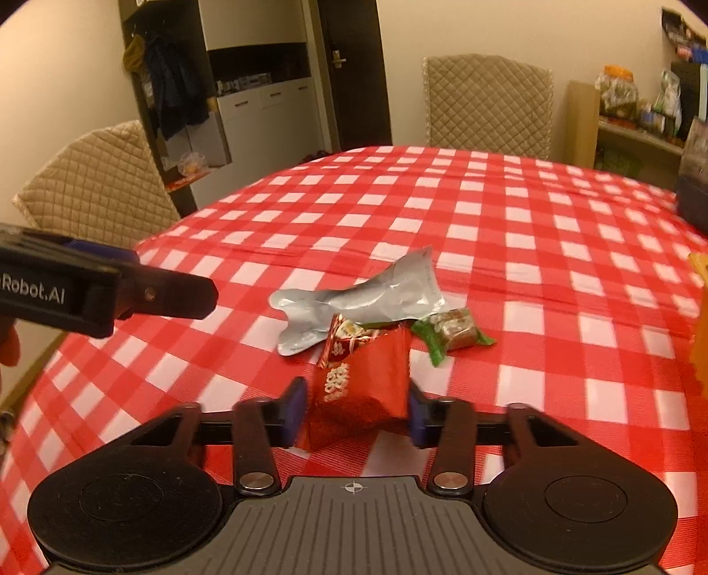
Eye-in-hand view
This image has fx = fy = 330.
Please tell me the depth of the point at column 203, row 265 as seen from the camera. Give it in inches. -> That's 11.7 in.
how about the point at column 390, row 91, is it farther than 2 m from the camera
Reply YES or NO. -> NO
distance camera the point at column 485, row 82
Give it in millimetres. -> Looks like 805 mm.
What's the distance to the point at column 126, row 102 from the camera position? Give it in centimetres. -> Approximately 141.8 cm.
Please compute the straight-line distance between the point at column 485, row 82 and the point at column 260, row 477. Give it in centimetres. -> About 113.7 cm, straight-line.
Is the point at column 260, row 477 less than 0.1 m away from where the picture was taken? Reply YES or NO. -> YES
